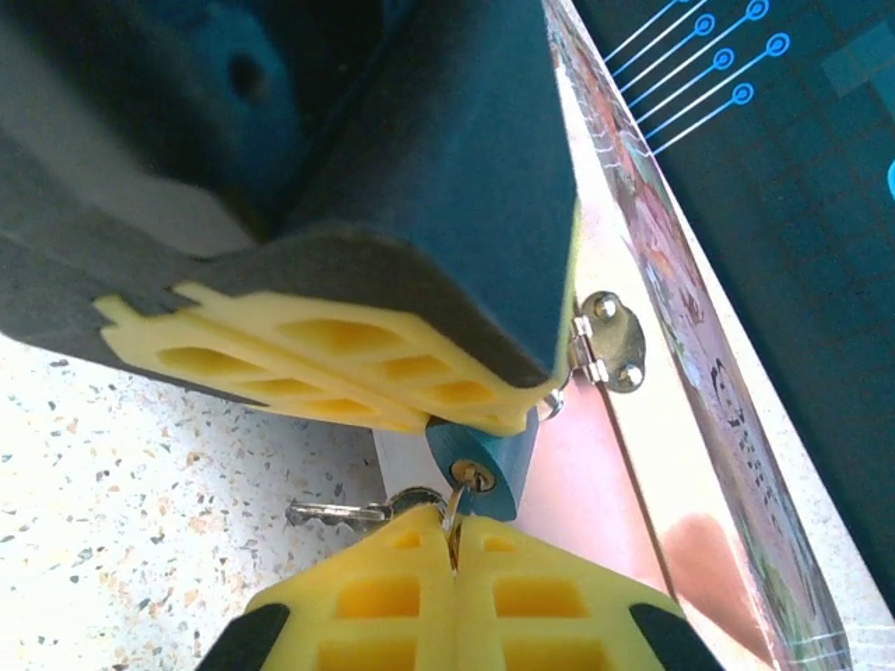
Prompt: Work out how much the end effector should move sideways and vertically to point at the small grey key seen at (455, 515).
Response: left: 0.000 m, up: 0.007 m

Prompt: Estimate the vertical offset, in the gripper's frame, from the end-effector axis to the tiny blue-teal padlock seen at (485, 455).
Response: up: 0.015 m

